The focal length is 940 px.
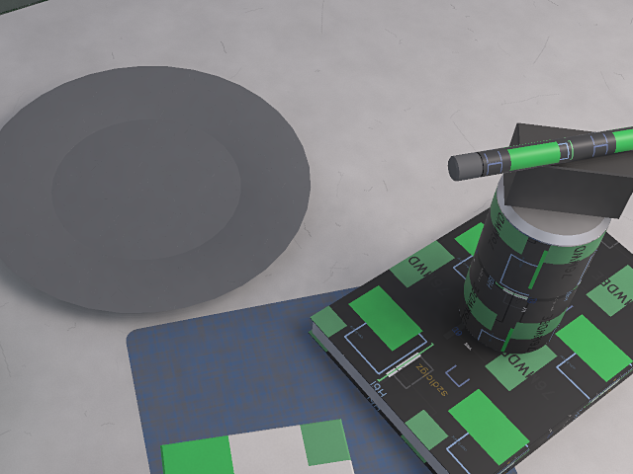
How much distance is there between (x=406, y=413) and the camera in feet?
1.895

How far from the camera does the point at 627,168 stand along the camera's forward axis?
1.646ft

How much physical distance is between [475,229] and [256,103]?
20.4 centimetres

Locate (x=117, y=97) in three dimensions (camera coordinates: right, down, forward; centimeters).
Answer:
(-15.9, -11.1, 74.4)

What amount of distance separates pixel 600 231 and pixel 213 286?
25.6cm

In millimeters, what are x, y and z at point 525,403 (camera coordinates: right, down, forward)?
(131, 104, 588)

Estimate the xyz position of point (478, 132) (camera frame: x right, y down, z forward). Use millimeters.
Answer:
(131, -85, 763)

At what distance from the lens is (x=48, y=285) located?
62.3 centimetres

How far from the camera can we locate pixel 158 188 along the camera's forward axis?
696 millimetres

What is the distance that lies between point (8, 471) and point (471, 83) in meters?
0.482

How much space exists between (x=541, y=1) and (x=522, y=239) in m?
0.429

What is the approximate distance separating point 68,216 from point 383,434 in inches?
10.79

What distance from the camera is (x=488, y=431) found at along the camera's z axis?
1.884 feet

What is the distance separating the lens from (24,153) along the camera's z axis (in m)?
0.699

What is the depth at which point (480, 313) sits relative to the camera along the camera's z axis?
0.592 meters

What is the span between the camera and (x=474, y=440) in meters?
0.569

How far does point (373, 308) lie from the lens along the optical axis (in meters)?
0.625

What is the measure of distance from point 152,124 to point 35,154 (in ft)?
0.307
